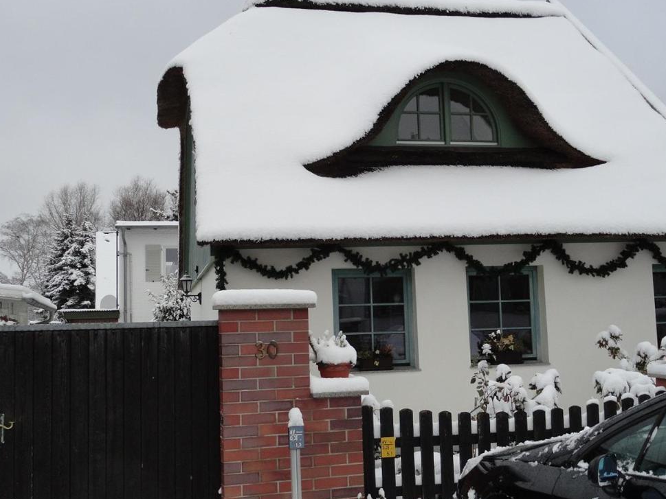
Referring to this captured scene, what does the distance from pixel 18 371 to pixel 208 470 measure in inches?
61.2

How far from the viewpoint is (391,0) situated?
45.6 ft

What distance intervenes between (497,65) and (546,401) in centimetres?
527

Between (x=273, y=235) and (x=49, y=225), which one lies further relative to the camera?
(x=49, y=225)

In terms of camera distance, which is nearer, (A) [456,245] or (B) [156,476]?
(B) [156,476]

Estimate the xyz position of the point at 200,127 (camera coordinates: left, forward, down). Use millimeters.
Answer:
(1913, 10236, -1767)

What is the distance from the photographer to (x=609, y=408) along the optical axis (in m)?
6.36

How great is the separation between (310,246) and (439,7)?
7425 mm

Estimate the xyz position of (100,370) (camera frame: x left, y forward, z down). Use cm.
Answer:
(171, 527, 89)

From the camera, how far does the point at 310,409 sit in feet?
17.7

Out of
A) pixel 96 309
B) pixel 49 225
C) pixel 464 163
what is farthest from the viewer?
pixel 49 225

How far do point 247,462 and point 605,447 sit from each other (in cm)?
270

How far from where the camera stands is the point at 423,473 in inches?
231

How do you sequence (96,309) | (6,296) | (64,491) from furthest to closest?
1. (96,309)
2. (6,296)
3. (64,491)

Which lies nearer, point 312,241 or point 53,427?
point 53,427

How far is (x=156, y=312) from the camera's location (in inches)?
968

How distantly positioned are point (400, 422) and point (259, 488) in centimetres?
130

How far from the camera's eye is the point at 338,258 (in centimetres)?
942

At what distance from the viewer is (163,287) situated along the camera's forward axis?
2977cm

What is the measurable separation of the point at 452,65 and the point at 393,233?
9.72ft

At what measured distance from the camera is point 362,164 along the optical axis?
10.1 m

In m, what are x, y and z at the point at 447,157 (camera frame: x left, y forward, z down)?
(-1.71, 10.46, -1.37)

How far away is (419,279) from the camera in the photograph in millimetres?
9626
